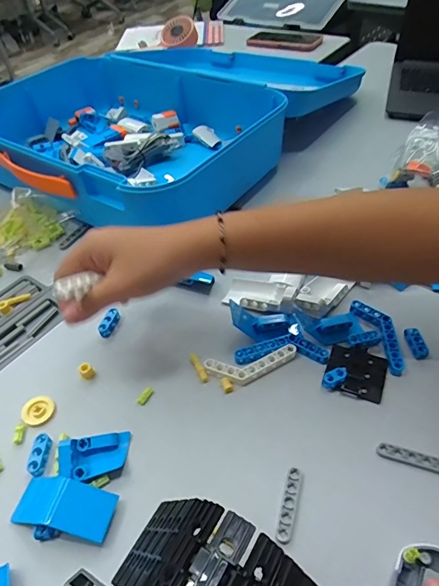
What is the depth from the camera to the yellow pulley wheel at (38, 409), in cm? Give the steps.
Edge pixels: (21, 411), (55, 411)
Actual size parallel to the image plane: about 2.9 cm
Apparent size = 55 - 21 = 34 px
Focal length: about 410 px
Depth = focal length * actual size / apparent size = 410 * 2.9 / 34 = 35.0 cm
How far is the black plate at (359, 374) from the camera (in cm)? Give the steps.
Edge pixels: (327, 363), (385, 381)
Actual size parallel to the image plane: about 5.2 cm
Apparent size = sqrt((385 - 327)^2 + (381 - 363)^2) = 61 px
Depth = focal length * actual size / apparent size = 410 * 5.2 / 61 = 35.0 cm
